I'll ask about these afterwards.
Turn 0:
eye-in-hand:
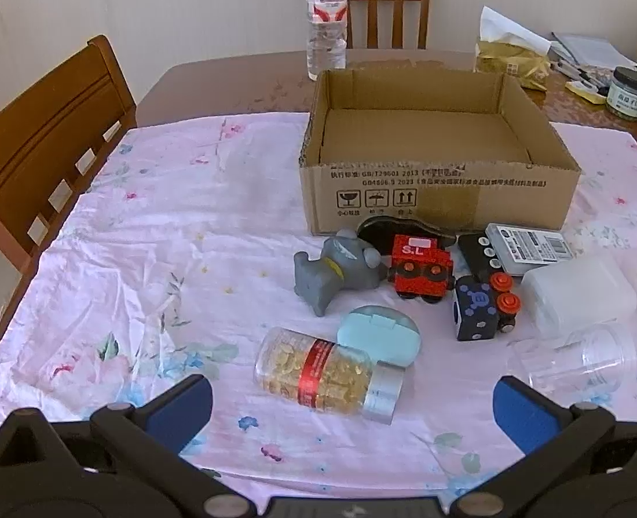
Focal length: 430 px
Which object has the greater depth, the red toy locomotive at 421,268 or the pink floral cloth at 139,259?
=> pink floral cloth
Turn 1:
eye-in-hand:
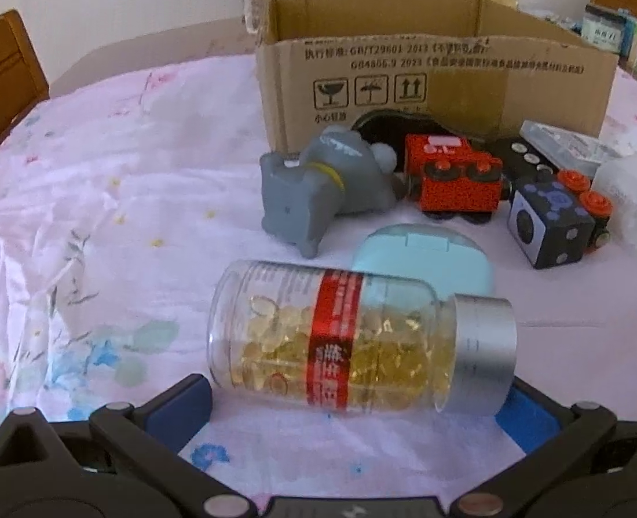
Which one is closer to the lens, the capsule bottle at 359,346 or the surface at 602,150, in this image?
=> capsule bottle at 359,346
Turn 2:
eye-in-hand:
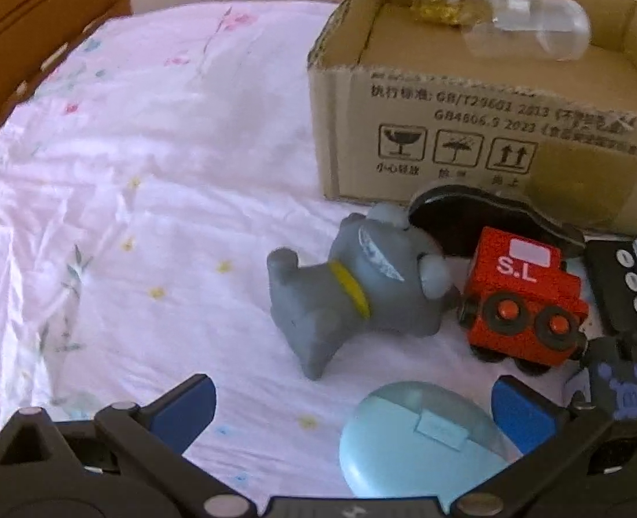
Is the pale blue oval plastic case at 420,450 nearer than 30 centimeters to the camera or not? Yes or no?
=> Yes.
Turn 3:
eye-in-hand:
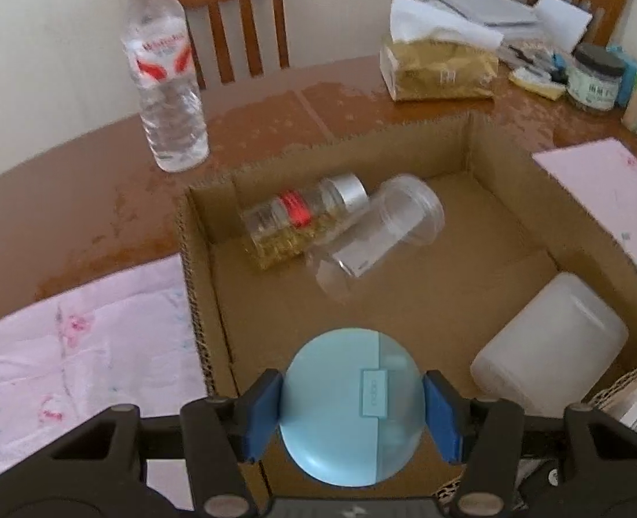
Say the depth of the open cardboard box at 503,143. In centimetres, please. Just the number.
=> 30.9
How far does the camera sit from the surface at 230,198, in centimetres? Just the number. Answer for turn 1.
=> 23.9
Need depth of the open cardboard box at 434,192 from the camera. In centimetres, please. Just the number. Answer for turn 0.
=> 35.5
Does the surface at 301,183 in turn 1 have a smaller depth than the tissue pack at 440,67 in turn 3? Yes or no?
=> Yes.
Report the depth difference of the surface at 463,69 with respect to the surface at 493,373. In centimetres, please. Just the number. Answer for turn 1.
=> 12.2
